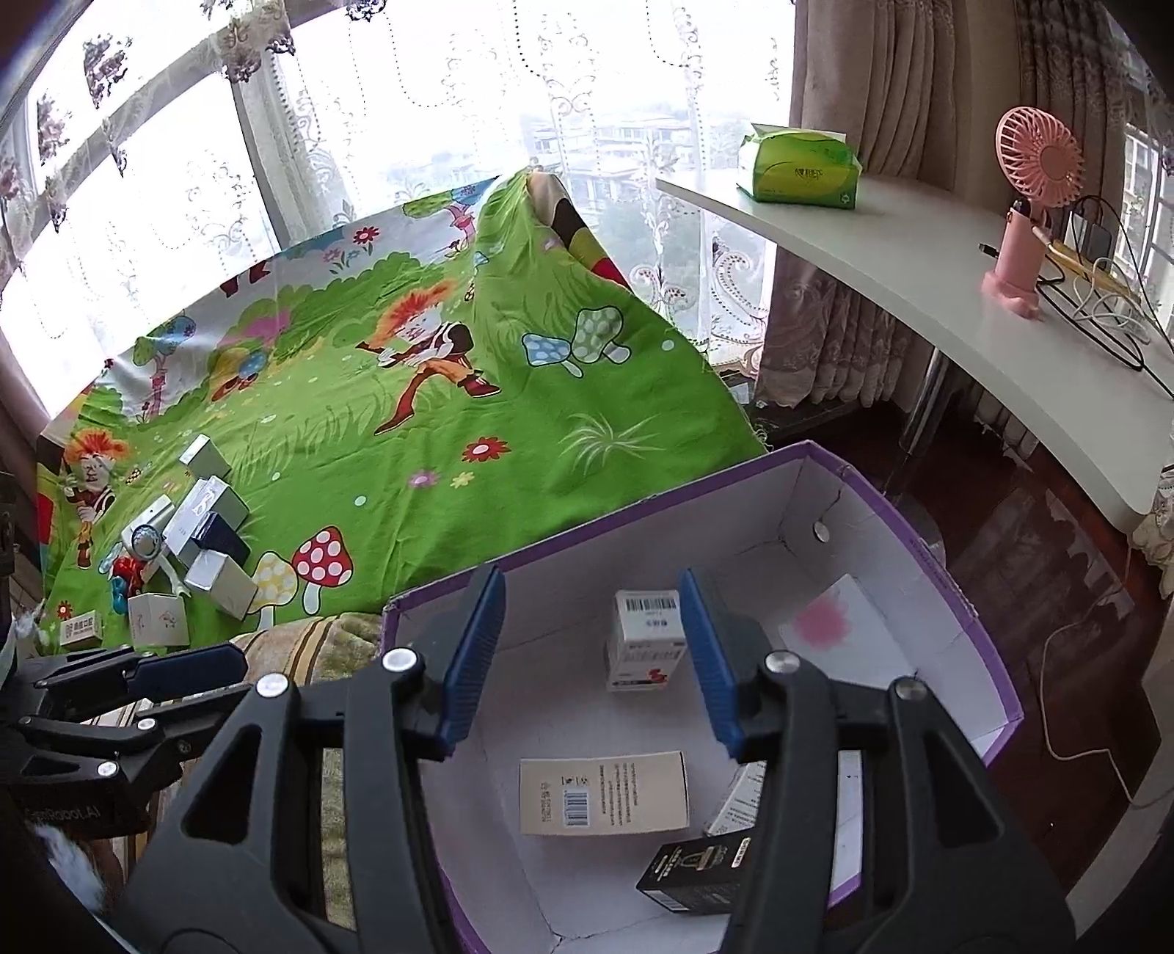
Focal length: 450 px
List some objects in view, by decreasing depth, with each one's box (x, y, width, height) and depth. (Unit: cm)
- green cartoon cloth: [40, 173, 722, 472]; 39.8 cm
- green tissue pack: [737, 123, 124, 86]; 38.8 cm
- white box with purple trim: [384, 442, 639, 512]; 35.1 cm
- dark blue small box: [191, 511, 58, 57]; 24.8 cm
- small white carton: [779, 575, 136, 113]; 24.6 cm
- small white carton: [607, 590, 80, 101]; 22.9 cm
- small white carton: [185, 550, 73, 69]; 22.2 cm
- small white carton: [519, 751, 170, 85]; 19.9 cm
- small white carton: [702, 762, 64, 74]; 19.0 cm

